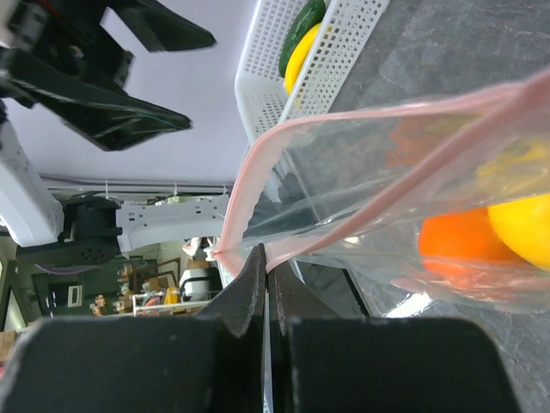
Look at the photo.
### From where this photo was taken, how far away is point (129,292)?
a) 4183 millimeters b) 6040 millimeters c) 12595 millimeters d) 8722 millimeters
a

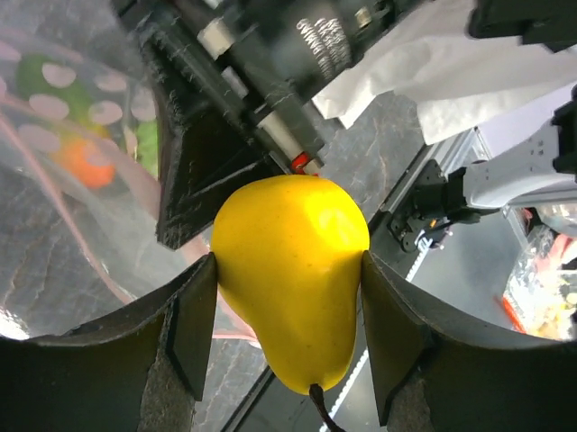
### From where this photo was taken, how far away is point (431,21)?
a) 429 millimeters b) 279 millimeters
a

